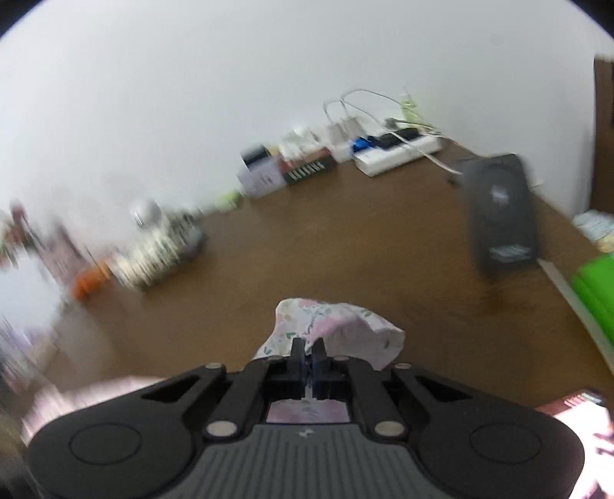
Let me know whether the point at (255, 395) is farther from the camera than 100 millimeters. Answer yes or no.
no
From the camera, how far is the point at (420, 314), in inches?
It's about 8.7 inches away.
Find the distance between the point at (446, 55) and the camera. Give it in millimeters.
It's roughly 461 millimeters from the lens.
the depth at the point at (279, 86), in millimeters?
548 millimeters.
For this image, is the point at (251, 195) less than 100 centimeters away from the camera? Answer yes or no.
yes
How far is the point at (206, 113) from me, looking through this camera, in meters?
It's roughly 0.584 meters from the lens.
